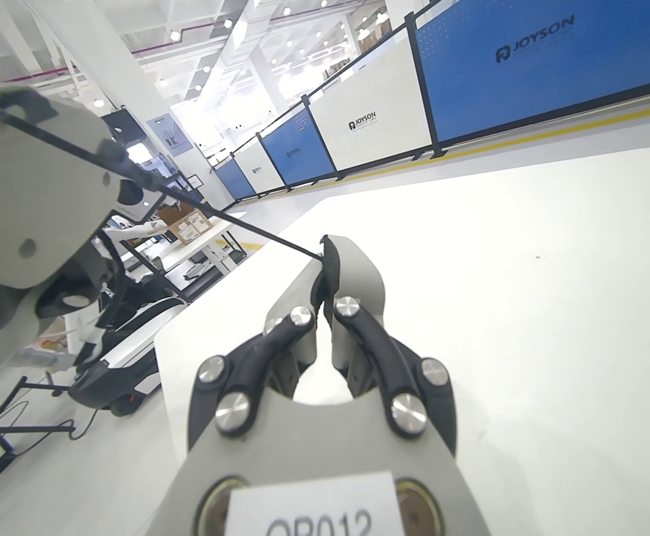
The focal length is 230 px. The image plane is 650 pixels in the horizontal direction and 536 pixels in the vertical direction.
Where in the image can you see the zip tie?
[228,215]

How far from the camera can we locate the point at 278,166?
348.8 centimetres

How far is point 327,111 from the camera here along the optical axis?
2419 mm

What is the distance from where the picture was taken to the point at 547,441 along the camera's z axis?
5.30 inches

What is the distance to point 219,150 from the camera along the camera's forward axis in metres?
4.453

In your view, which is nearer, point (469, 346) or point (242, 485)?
point (242, 485)

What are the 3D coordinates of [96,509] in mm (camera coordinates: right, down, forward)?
(-1088, 1148, 973)

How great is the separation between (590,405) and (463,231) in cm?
21.3

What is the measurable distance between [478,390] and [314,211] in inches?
20.38

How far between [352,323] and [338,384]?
0.181 m

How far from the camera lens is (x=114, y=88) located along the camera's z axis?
2801 mm

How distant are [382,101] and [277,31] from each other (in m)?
3.888

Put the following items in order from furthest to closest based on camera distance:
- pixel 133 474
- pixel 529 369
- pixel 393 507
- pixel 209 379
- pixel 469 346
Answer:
pixel 133 474, pixel 469 346, pixel 529 369, pixel 209 379, pixel 393 507

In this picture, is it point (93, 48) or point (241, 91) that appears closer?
point (93, 48)

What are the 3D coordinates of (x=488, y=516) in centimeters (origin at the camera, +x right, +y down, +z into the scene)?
(8.1, 14.5, 12.3)

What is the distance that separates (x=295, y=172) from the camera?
3.380 metres

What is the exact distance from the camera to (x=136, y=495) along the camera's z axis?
3.132 ft

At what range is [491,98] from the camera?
1569 mm
